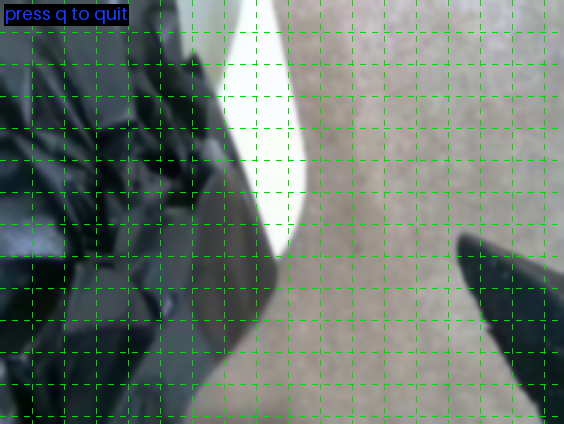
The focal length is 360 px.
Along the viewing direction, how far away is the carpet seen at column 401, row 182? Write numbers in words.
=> Forty-one centimetres
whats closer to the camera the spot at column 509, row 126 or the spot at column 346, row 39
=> The spot at column 509, row 126
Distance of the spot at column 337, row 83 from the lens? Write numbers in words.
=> Forty-five centimetres
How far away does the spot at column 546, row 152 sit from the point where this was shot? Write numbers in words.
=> Thirty-eight centimetres
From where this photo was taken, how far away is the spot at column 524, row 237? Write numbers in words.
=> Thirty-seven centimetres
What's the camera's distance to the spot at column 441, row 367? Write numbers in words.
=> Thirty-seven centimetres
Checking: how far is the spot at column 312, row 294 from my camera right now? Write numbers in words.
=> Forty-one centimetres
